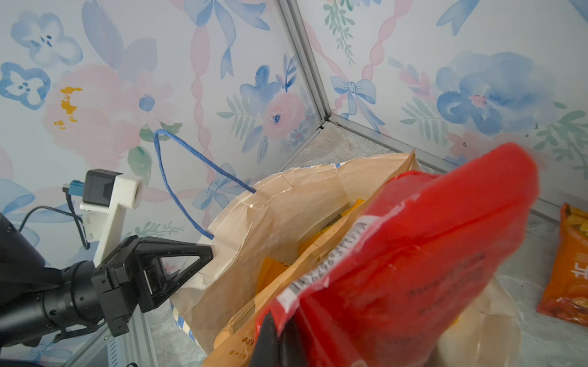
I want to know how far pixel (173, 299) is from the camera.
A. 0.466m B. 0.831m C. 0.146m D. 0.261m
D.
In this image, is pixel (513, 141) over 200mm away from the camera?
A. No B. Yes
B.
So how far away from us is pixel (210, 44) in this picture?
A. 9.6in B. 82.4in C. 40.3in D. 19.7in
D.
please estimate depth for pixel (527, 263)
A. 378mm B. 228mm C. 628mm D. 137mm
A.
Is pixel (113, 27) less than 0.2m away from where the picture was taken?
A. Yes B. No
B.
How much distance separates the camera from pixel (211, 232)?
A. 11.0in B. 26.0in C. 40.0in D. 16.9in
A.
